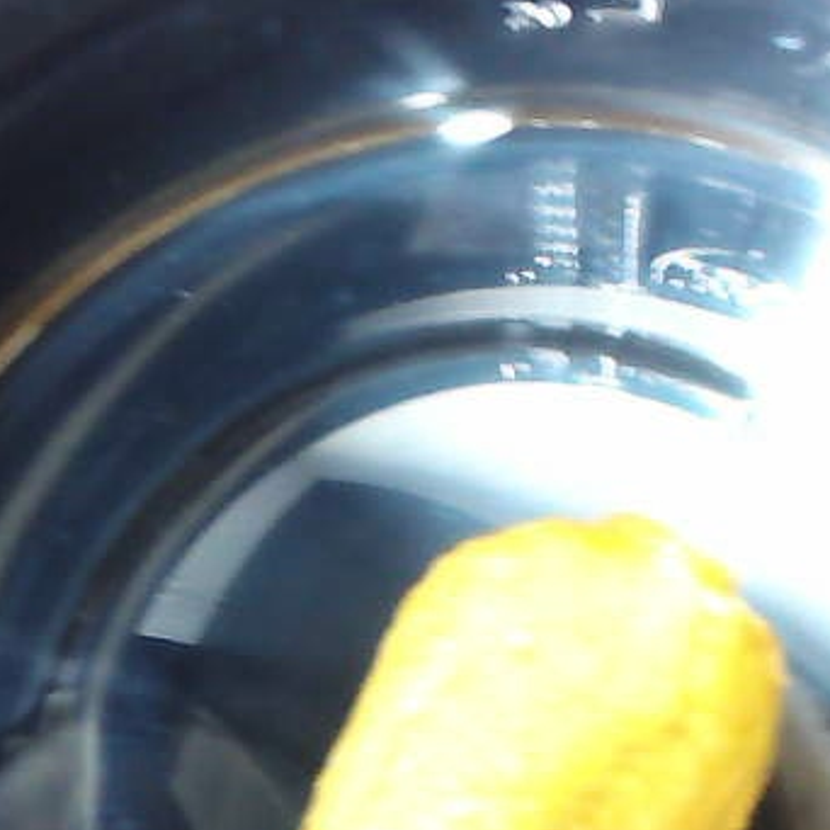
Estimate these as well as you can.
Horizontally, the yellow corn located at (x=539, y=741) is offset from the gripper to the right.
